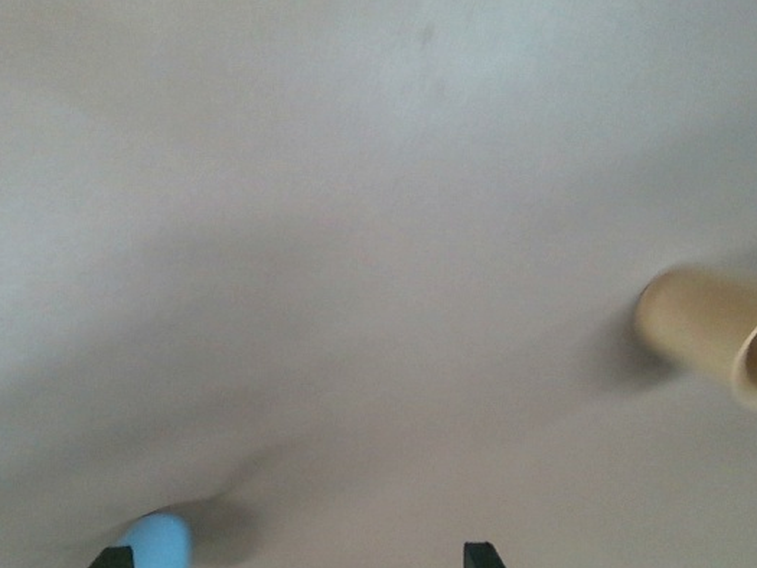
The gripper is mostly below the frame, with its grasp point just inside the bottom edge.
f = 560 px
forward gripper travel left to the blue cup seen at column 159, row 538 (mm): 322
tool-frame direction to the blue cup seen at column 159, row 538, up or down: down
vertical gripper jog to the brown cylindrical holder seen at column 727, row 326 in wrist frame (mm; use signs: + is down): -48
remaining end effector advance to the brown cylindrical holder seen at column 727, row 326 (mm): 224
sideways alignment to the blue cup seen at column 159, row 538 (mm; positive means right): -147
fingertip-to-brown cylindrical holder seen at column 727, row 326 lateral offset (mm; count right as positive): 283
